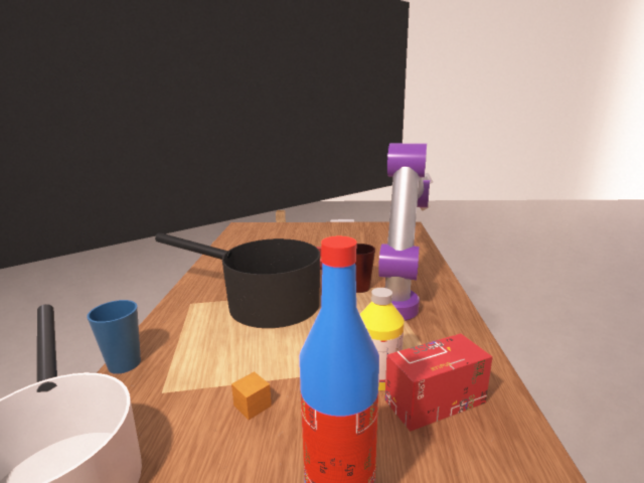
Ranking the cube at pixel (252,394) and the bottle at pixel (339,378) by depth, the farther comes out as the cube.
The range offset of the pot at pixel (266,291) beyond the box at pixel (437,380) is 22 cm.
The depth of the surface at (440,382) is 52 cm.
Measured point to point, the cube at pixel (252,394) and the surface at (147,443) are 14 cm apart.
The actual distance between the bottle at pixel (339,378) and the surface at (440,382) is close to 23 cm.
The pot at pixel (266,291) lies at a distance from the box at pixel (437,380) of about 35 cm.
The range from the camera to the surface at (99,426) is 52 cm.
